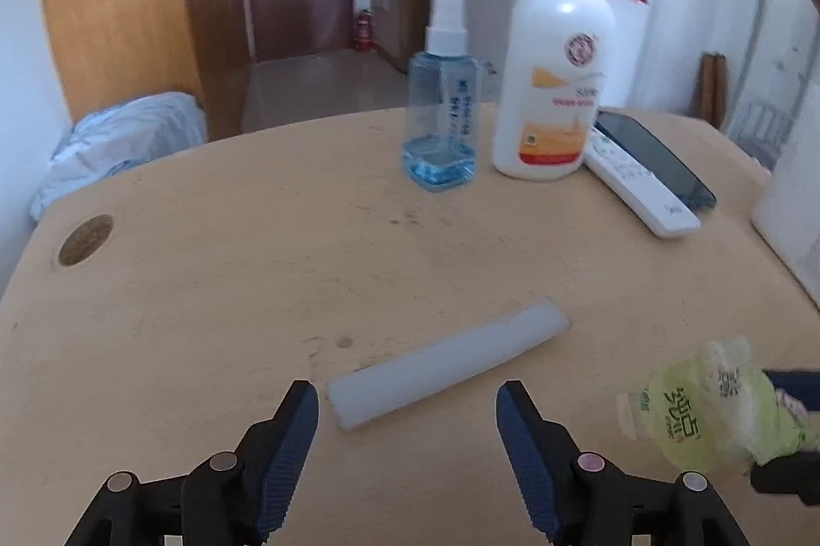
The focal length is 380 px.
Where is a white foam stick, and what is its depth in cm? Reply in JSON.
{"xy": [371, 393], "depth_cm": 14.2}
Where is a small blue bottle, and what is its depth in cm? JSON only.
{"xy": [445, 78], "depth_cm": 18.9}
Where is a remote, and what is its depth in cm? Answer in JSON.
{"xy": [639, 189], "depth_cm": 22.5}
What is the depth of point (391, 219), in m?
0.221
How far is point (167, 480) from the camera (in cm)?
6.9
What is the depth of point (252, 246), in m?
0.204
